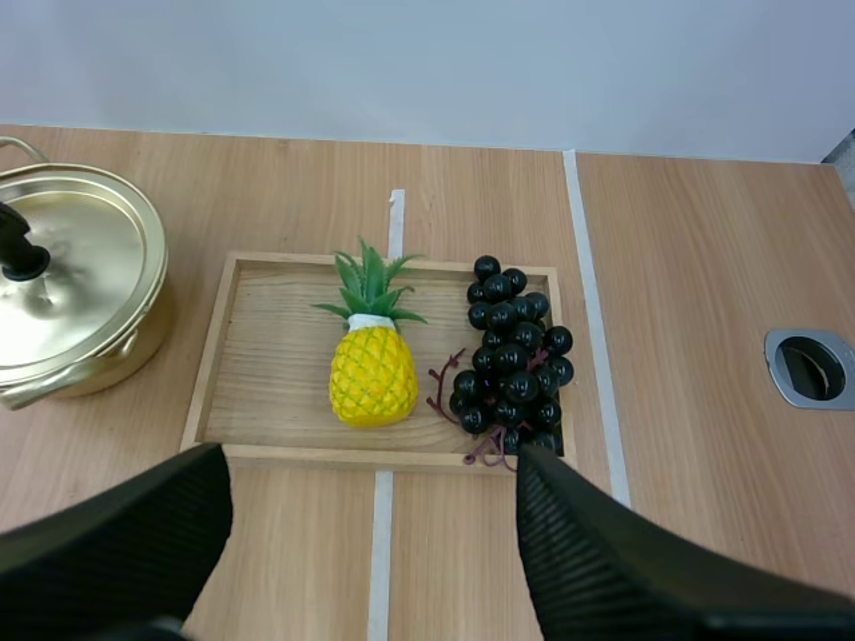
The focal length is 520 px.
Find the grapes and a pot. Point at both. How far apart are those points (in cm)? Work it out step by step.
Grapes: pixel (515, 354), depth ≈ 33.1 cm
Pot: pixel (67, 274), depth ≈ 32.9 cm
Difference across the image ≈ 29.1 cm
Depth difference = 33.1 − 32.9 = 0.2 cm
Total distance = √(difference across the image² + depth difference²) = √(29.1² + 0.2²) = 29.1 cm
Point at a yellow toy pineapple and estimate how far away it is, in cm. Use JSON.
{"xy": [370, 374], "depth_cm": 32.0}
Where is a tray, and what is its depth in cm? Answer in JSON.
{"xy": [261, 387], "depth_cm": 37.3}
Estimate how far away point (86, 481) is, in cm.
34.6
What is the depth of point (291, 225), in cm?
44.9
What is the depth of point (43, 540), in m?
0.069
